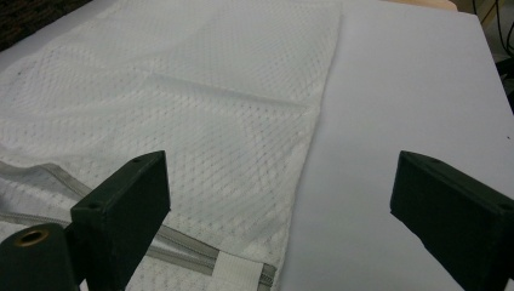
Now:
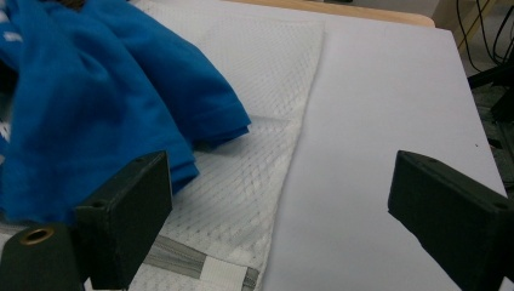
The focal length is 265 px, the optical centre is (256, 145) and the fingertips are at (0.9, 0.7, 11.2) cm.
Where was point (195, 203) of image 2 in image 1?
[206, 193]
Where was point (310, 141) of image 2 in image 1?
[329, 129]
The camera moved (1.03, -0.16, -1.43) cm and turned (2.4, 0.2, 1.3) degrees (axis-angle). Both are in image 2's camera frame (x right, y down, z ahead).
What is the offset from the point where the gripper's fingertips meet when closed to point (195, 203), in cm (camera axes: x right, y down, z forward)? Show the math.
Match in image 1: (206, 193)
Lens distortion: small
Corrected for the turn = (206, 193) rotated by (-2.4, -0.2, -1.3) degrees = (206, 206)
Parallax in x = 206 - 195 = 11 px
Pixels from centre = 206 - 256 = -50 px
Depth = (focal length * move right - pixels from centre * move ahead) / parallax = (265 * 1.03 - (-50) * (-1.43)) / 11 = (272.95 - 71.5) / 11 = 201.45 / 11 = 18.3 cm
Right of the camera = (x - centre x) * depth / focal length = (195 - 256) * 18.3 / 265 = -4.2 cm
Down from the camera = (y - centre y) * depth / focal length = (203 - 145) * 18.3 / 265 = 4.0 cm
Offset = (right, down, depth) - fingertips = (-4.2, 4.0, 18.3) - (0.9, 0.7, 11.2) = (-5.1, 3.3, 7.1) cm
Between the fingers? no
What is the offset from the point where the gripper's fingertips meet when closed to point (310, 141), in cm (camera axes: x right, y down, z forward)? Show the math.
Match in image 1: (329, 129)
Lens distortion: small
Corrected for the turn = (329, 129) rotated by (-2.4, -0.2, -1.3) degrees = (328, 138)
Parallax in x = 328 - 310 = 18 px
Pixels from centre = 328 - 256 = 72 px
Depth = (focal length * move right - pixels from centre * move ahead) / parallax = (265 * 1.03 - 72 * (-1.43)) / 18 = (272.95 - (-102.96)) / 18 = 375.91 / 18 = 20.9 cm
Right of the camera = (x - centre x) * depth / focal length = (310 - 256) * 20.9 / 265 = 4.3 cm
Down from the camera = (y - centre y) * depth / focal length = (141 - 145) * 20.9 / 265 = -0.3 cm
Offset = (right, down, depth) - fingertips = (4.3, -0.3, 20.9) - (0.9, 0.7, 11.2) = (3.4, -1.0, 9.7) cm
Between the fingers? no
